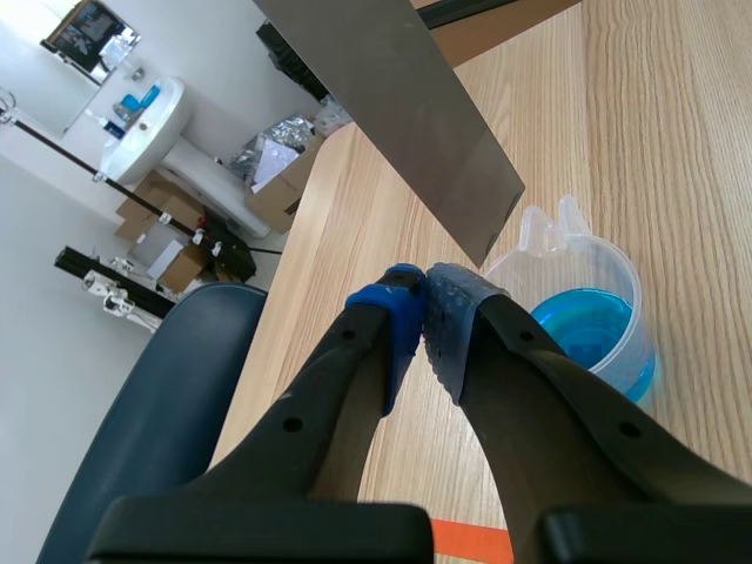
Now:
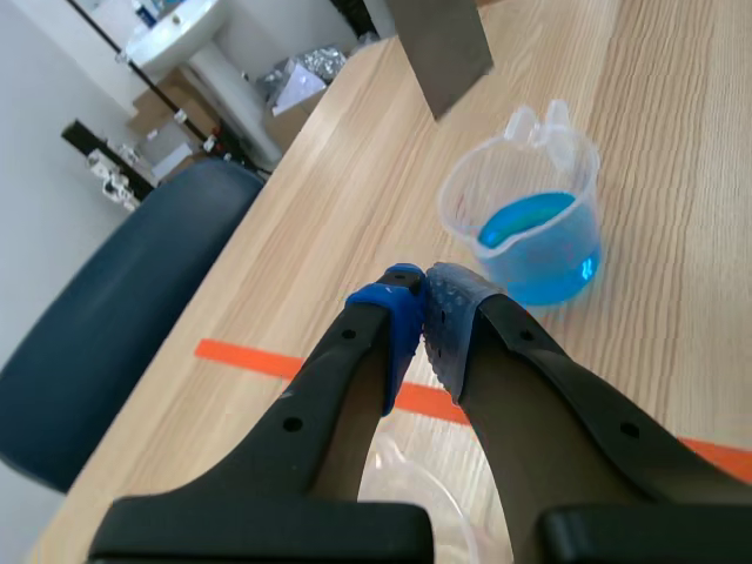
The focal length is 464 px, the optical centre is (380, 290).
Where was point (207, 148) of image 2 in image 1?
[196, 241]
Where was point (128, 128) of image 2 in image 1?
[117, 237]
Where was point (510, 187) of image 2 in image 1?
[535, 292]
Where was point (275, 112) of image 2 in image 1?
[255, 189]
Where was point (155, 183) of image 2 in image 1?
[154, 287]
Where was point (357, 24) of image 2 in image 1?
[315, 90]
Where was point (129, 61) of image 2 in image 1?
[106, 179]
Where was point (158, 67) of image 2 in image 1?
[134, 176]
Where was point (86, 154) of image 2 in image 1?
[81, 277]
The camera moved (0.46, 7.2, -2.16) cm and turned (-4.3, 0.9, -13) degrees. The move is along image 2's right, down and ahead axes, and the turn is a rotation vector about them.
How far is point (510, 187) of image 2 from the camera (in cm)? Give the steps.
In image 1: (535, 292)
Lens distortion: small
Corrected for the turn = (535, 292) rotated by (4.3, -0.9, 13) degrees = (526, 291)
Disparity in y = 291 - 187 = 104 px
Pixels from centre = 291 - 290 = 1 px
Depth = (focal length * move down - pixels from centre * move ahead) / disparity = (464 * 7.2 - 1 * (-2.16)) / 104 = (3340.8 - (-2.16)) / 104 = 3342.96 / 104 = 32.1 cm
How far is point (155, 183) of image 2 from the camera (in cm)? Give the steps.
In image 1: (154, 287)
Lens distortion: small
Corrected for the turn = (154, 287) rotated by (4.3, -0.9, 13) degrees = (154, 200)
Disparity in y = 200 - 183 = 17 px
Pixels from centre = 200 - 290 = -90 px
Depth = (focal length * move down - pixels from centre * move ahead) / disparity = (464 * 7.2 - (-90) * (-2.16)) / 17 = (3340.8 - 194.4) / 17 = 3146.4 / 17 = 185.1 cm
